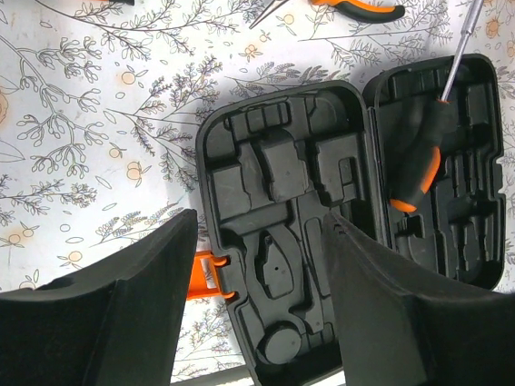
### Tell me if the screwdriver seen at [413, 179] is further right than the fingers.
yes

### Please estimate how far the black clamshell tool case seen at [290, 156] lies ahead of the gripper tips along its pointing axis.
approx. 10.4 centimetres

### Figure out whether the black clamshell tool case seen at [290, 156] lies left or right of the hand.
right

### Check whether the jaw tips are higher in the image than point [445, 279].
yes

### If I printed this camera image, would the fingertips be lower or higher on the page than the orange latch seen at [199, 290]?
higher

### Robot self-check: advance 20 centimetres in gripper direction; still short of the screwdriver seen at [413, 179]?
no

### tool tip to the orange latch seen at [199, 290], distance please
approx. 16.6 centimetres

